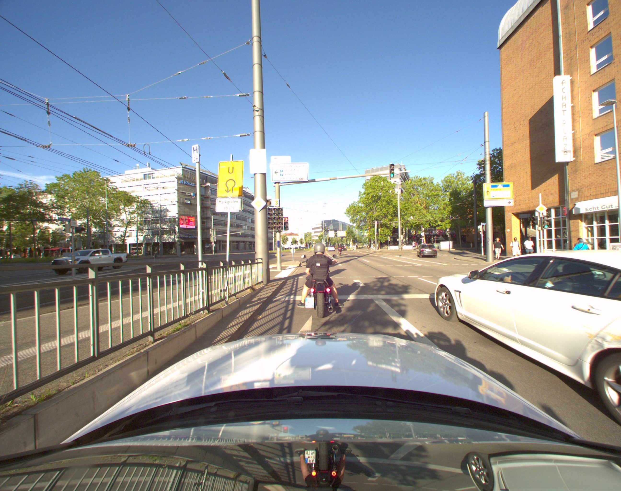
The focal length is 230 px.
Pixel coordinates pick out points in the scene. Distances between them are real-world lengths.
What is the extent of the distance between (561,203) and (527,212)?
13.0ft

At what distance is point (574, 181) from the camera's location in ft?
51.5

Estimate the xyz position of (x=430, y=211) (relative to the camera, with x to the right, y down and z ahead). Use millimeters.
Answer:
(30180, -8414, 60639)

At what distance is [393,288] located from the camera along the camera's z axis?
802cm

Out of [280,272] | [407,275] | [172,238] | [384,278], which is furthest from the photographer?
[172,238]

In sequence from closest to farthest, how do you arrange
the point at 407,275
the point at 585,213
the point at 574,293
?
the point at 574,293, the point at 407,275, the point at 585,213

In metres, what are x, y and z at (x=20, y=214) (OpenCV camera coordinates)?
(-51.71, -5.05, 40.77)

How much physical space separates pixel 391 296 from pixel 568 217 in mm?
18084

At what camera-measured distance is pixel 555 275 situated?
8.59 ft

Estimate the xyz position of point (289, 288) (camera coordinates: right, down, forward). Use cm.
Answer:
(-90, 156, 834)

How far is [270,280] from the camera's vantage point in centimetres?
892

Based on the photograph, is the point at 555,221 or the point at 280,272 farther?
the point at 555,221

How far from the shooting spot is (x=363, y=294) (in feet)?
23.3

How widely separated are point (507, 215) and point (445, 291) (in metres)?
22.8

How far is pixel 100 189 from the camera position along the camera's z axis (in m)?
50.0

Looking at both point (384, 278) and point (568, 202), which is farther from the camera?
point (568, 202)

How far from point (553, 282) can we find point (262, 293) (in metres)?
6.15

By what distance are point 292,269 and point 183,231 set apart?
62482mm

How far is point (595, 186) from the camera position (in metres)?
14.5

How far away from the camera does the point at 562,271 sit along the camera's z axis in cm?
258

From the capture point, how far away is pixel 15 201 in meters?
38.4

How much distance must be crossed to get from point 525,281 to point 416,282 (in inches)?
254

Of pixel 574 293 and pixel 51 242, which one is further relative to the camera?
pixel 51 242
